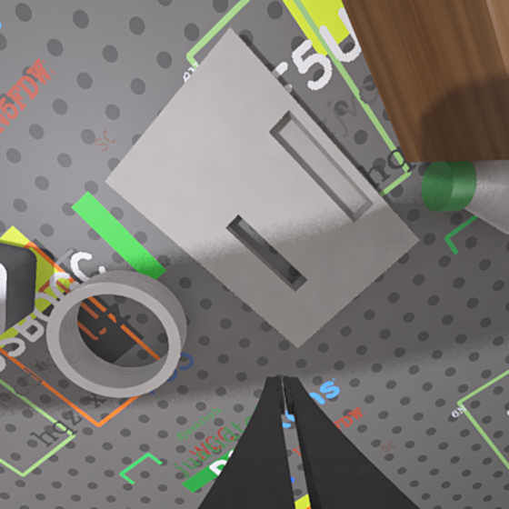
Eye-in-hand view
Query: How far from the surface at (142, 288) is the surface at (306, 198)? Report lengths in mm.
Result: 126 mm
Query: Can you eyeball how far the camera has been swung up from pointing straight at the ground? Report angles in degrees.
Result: 17°
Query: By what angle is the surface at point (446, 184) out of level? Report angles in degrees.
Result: 90°
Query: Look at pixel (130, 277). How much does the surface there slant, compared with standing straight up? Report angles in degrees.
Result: 0°
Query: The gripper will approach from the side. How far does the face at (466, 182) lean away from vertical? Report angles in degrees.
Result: 79°
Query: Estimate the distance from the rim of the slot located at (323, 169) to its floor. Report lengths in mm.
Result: 13 mm
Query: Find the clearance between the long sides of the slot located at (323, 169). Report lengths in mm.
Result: 18 mm
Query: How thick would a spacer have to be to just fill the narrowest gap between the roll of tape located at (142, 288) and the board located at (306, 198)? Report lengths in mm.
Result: 36 mm
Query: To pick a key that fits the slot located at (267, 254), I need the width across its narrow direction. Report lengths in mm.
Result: 13 mm
